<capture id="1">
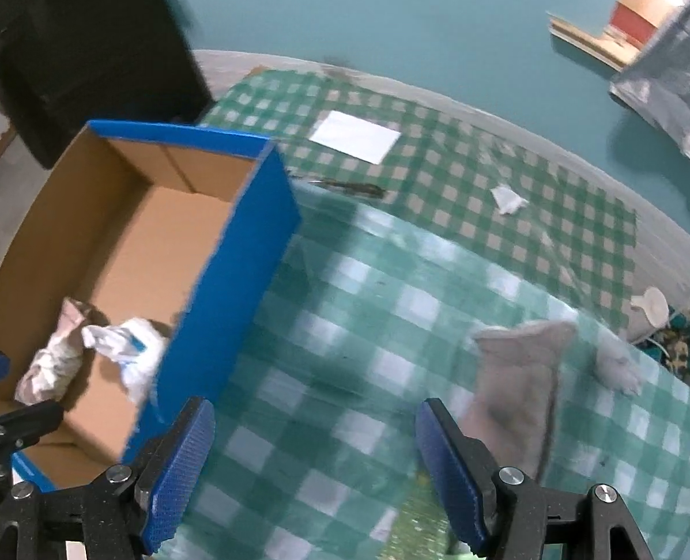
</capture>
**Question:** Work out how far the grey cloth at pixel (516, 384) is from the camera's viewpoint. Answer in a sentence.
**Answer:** The grey cloth at pixel (516, 384) appears at a camera distance of 20.8 cm.

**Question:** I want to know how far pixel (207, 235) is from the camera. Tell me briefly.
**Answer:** Measured from the camera, pixel (207, 235) is 32.7 cm away.

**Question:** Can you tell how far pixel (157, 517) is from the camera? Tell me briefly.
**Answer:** Measured from the camera, pixel (157, 517) is 6.0 cm away.

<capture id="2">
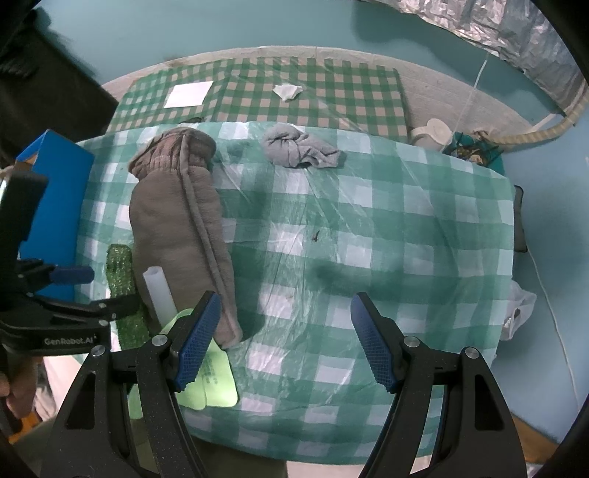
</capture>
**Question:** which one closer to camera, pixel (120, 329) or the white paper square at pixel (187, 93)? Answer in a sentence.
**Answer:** Of pixel (120, 329) and the white paper square at pixel (187, 93), the shallower in depth is pixel (120, 329).

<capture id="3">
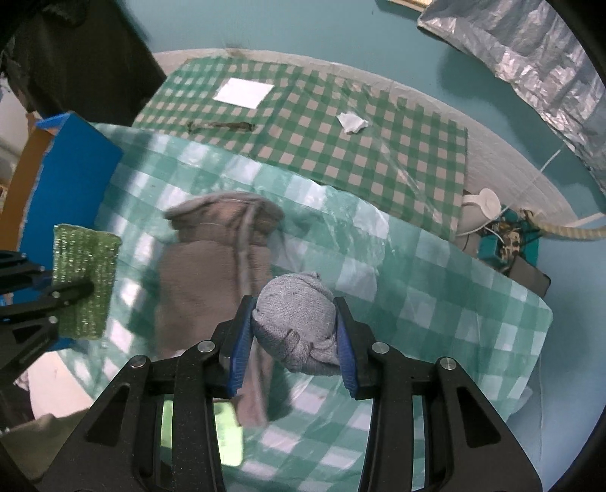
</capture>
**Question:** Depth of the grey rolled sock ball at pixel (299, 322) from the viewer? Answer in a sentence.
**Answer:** The distance from the camera to the grey rolled sock ball at pixel (299, 322) is 9.0 cm.

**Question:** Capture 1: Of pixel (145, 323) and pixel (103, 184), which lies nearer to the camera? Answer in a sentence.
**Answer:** Of pixel (145, 323) and pixel (103, 184), the shallower in depth is pixel (145, 323).

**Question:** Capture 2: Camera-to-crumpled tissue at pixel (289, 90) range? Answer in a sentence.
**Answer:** From the look of it, the crumpled tissue at pixel (289, 90) is 58.8 cm from the camera.

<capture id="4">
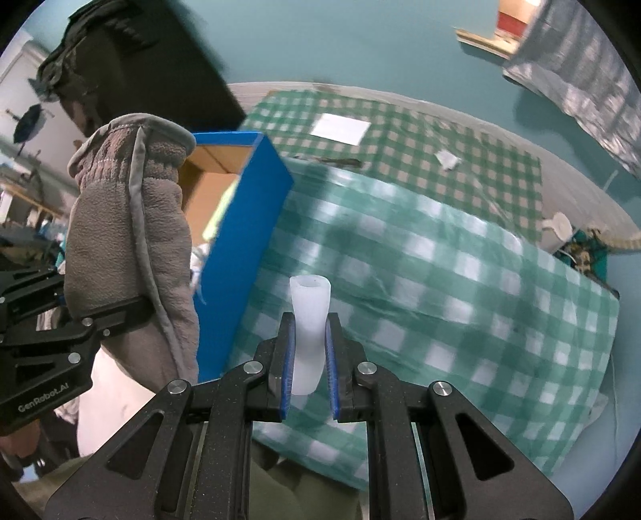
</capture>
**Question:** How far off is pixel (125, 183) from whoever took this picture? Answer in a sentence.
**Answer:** From where the picture was taken, pixel (125, 183) is about 10.1 cm away.

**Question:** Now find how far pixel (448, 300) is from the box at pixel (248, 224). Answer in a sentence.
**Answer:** The real-world distance between the box at pixel (248, 224) and pixel (448, 300) is approximately 24.9 cm.

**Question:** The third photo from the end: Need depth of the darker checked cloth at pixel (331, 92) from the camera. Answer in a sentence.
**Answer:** Seen from the camera, the darker checked cloth at pixel (331, 92) lies at a depth of 59.0 cm.

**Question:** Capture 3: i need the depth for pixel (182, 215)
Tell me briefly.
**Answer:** The range from the camera to pixel (182, 215) is 14.4 cm.

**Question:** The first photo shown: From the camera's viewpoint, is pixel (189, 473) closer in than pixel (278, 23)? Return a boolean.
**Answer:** true

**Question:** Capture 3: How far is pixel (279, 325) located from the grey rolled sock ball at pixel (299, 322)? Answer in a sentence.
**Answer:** The actual distance between pixel (279, 325) and the grey rolled sock ball at pixel (299, 322) is close to 0.8 cm.

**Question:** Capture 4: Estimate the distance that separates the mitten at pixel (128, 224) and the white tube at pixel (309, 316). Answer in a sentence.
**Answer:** distance from the mitten at pixel (128, 224) to the white tube at pixel (309, 316) is roughly 10.9 cm

